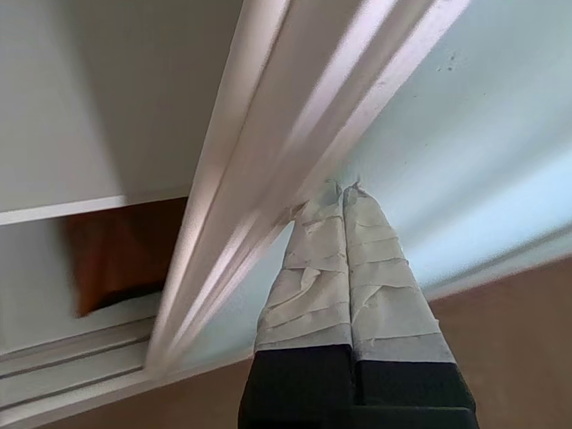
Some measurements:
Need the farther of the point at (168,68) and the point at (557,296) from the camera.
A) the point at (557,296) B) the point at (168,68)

A

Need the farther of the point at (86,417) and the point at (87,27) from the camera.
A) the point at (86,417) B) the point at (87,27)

A

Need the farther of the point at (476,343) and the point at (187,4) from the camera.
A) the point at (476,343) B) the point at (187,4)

A

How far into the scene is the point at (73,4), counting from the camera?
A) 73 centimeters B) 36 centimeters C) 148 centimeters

B

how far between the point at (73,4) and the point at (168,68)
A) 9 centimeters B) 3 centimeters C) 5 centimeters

A

